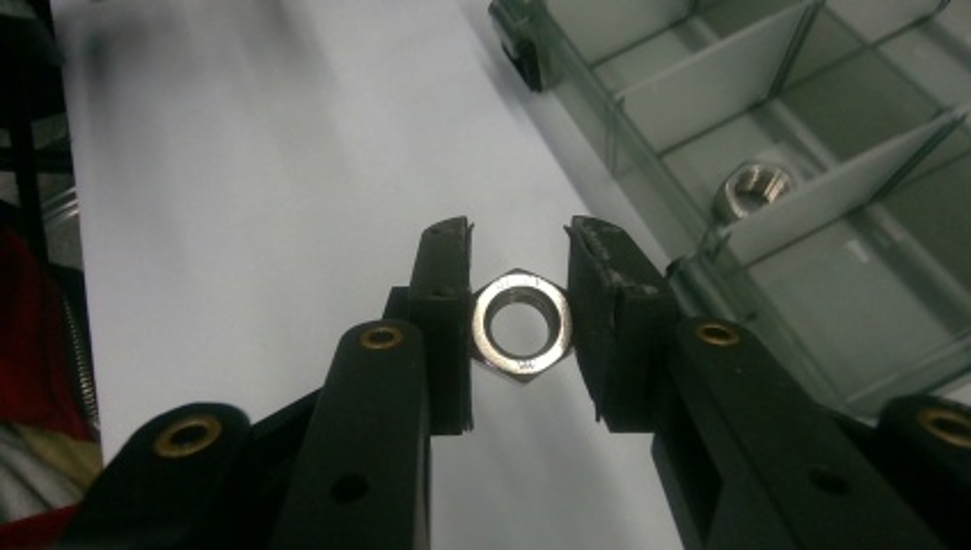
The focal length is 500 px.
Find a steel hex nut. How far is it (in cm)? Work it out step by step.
Pixel: (520, 287)
Endpoints: (522, 271), (522, 381)
Size in the image = 381 - 271 = 110 px
Physical size ≈ 2.0 cm
Depth = focal length × physical size / size in the image = 500 × 2.0 / 110 = 9.1 cm
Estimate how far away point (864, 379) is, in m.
0.138
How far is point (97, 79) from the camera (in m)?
0.255
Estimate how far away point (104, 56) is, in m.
0.261
